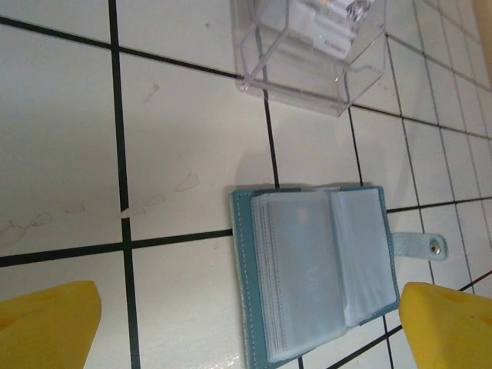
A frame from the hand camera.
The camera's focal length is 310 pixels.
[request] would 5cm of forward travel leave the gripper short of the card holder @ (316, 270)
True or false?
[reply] true
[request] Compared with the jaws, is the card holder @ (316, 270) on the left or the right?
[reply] right
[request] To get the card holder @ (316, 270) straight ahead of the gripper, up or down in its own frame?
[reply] down
